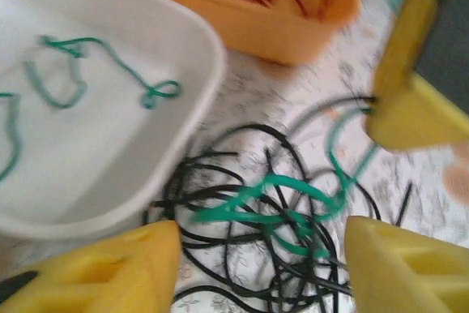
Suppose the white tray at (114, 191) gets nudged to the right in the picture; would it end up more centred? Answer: yes
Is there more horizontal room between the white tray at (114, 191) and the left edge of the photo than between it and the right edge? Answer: no
